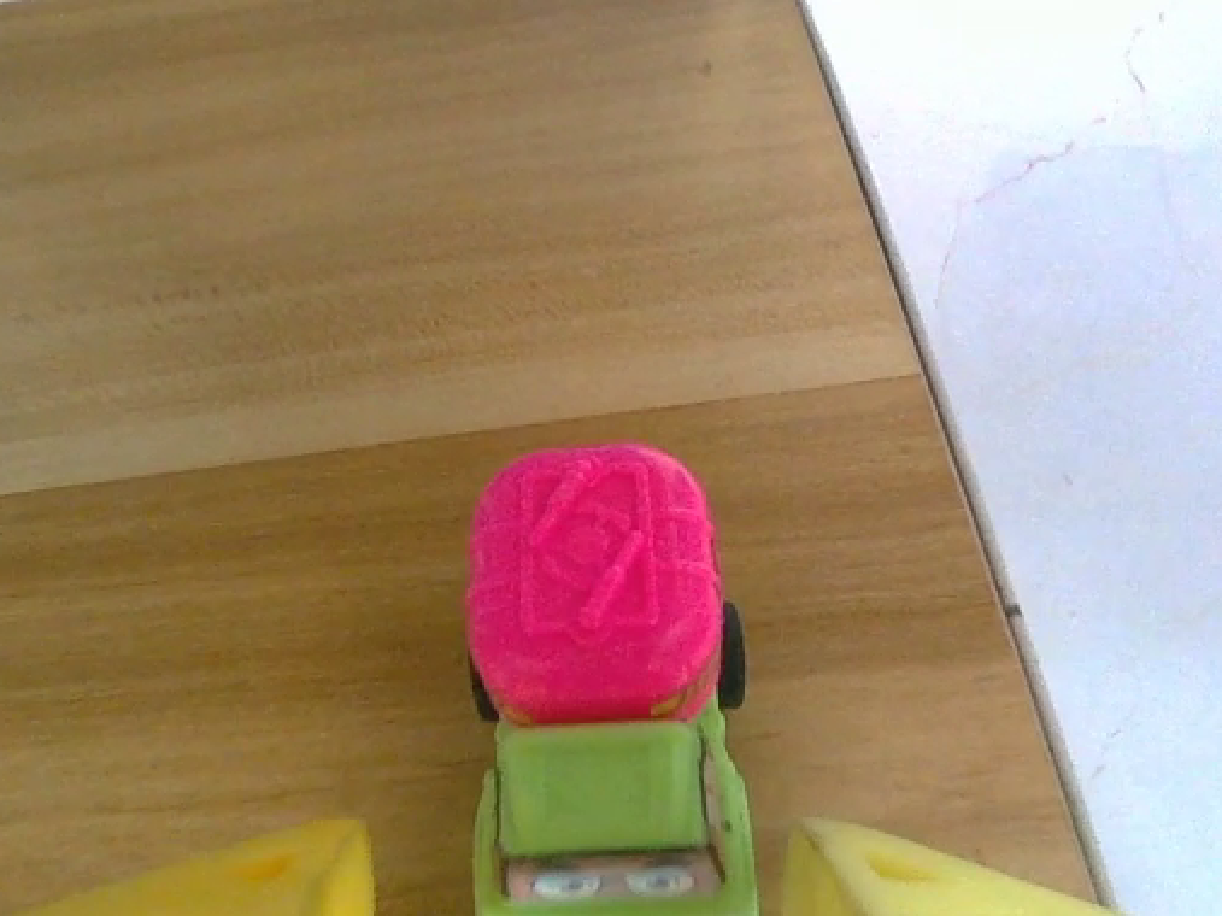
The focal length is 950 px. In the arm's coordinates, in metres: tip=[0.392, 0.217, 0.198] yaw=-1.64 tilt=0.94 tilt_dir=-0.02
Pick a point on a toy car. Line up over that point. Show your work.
Toy car: pixel (611, 726)
Spot straight below the gripper: (580, 869)
Offset right in the picture ≈ 0.003 m
Offset up in the picture ≈ 0.012 m
Picture right, in the arm's axes = (cos(yaw), sin(yaw)) = (cos(-1.64), sin(-1.64)) = (-0.069, -0.998)
Picture up, in the arm's axes = (-sin(yaw), cos(yaw)) = (0.998, -0.069)
Move = offset right × picture right + offset up × picture up = 0.003 × (-0.069, -0.998) + 0.012 × (0.998, -0.069) = (0.012, -0.004) m
New position = tip + move = (0.392, 0.217) + (0.012, -0.004) = (0.404, 0.213) m
Length of the move = √(0.012² + (-0.004)²) = 0.013 m
Already lined up (within 0.02 m)? 0.013 < 0.02, so yes
